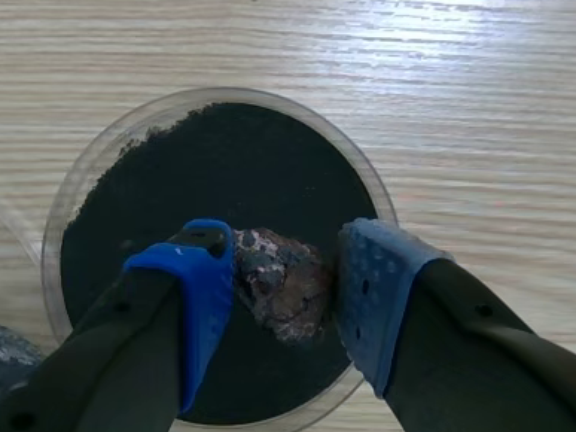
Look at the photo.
Operator: Estimate the camera's range to pixel (52,90).
Robot: 15.8 cm
Operator: Tell me how far into the scene pixel (359,20) sits, measured from the camera.
Robot: 16.6 cm
Operator: Taking 7 cm as the threshold, is pixel (329,358) beyond it from the camera?
Robot: Yes
Operator: Compute the norm of the vector from pixel (52,90) to pixel (329,358).
Robot: 10.5 cm
